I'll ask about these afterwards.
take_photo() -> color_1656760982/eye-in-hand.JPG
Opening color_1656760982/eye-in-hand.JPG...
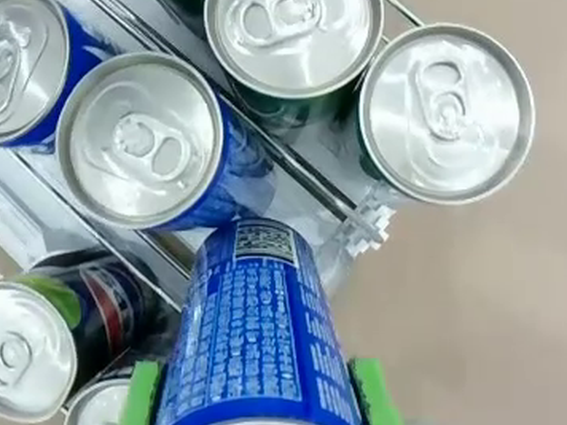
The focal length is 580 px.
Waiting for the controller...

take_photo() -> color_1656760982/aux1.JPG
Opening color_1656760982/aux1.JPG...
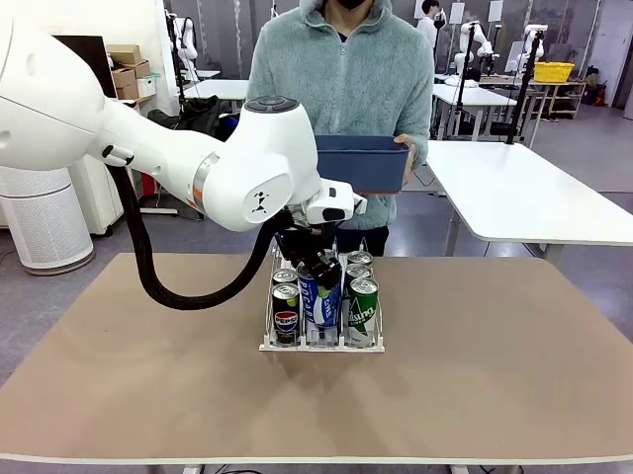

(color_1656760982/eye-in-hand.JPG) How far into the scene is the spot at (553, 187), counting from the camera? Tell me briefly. It's 29.8 cm away.
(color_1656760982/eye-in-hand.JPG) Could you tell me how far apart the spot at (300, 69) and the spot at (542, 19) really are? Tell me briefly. Close to 20.7 cm.
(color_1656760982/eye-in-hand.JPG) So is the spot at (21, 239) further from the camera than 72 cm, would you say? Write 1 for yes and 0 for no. 0
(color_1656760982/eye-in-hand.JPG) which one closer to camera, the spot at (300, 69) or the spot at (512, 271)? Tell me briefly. The spot at (300, 69).
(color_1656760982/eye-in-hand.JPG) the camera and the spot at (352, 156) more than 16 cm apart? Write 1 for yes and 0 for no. 1
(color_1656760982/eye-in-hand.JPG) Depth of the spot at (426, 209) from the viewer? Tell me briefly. Estimated at 30.2 cm.
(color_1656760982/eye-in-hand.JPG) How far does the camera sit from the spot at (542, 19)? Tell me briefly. Its depth is about 29.2 cm.
